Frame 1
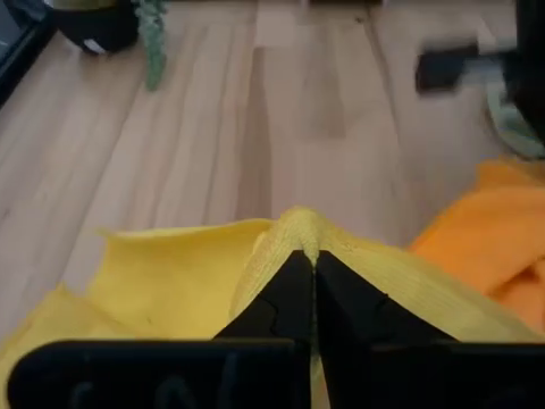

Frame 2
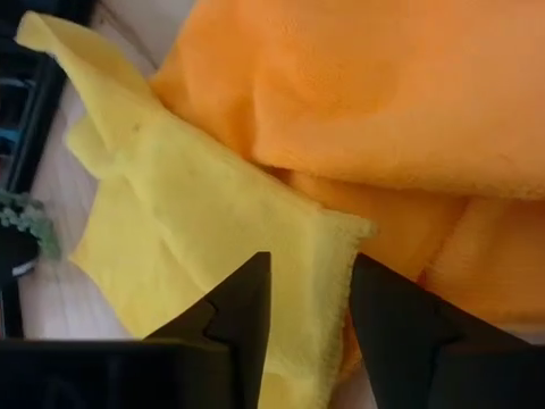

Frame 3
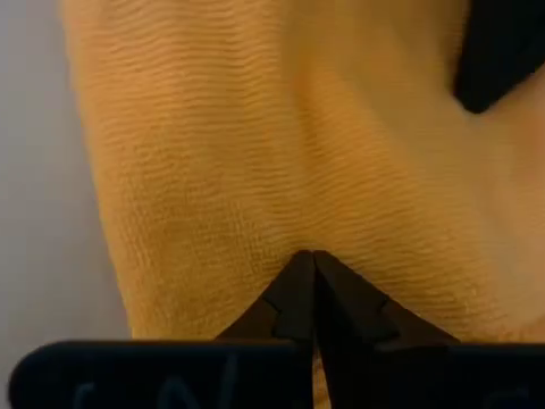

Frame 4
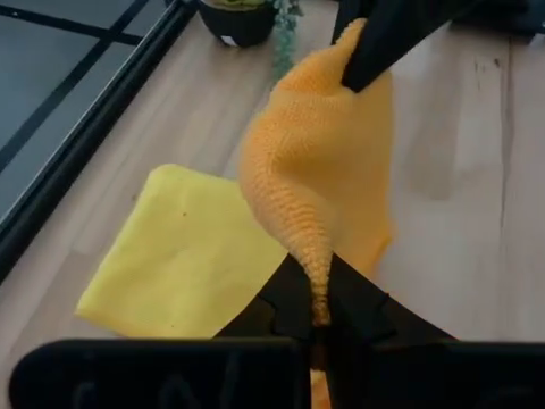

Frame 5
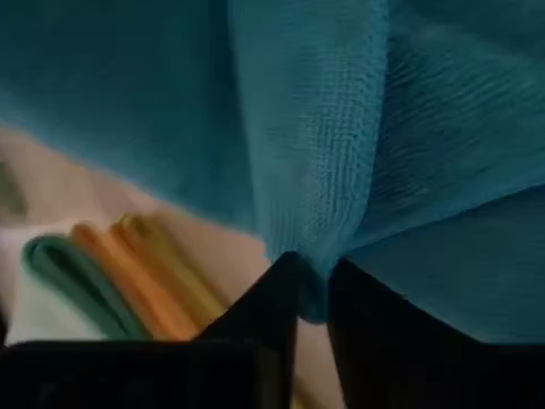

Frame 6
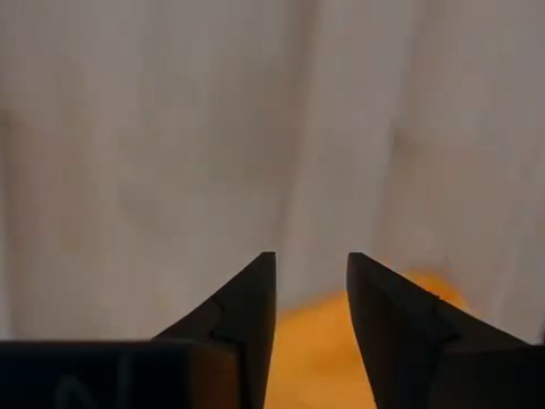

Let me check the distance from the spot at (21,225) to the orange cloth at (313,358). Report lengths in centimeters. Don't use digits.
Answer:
seventeen centimetres
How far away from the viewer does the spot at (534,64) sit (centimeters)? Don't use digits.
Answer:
eighteen centimetres
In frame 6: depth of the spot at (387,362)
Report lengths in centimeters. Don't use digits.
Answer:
seven centimetres
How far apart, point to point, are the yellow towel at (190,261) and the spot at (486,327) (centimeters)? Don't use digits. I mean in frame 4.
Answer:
twenty-four centimetres
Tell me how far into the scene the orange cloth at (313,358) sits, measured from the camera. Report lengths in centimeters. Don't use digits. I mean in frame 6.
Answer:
twenty-two centimetres
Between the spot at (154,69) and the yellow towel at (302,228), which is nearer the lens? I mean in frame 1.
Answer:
the yellow towel at (302,228)
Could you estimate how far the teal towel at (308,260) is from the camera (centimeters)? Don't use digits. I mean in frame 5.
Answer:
ten centimetres
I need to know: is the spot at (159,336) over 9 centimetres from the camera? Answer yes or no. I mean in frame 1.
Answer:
yes
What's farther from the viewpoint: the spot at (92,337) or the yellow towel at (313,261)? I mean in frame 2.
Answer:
the spot at (92,337)
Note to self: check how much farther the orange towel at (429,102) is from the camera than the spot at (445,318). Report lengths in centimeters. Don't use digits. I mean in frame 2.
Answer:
five centimetres
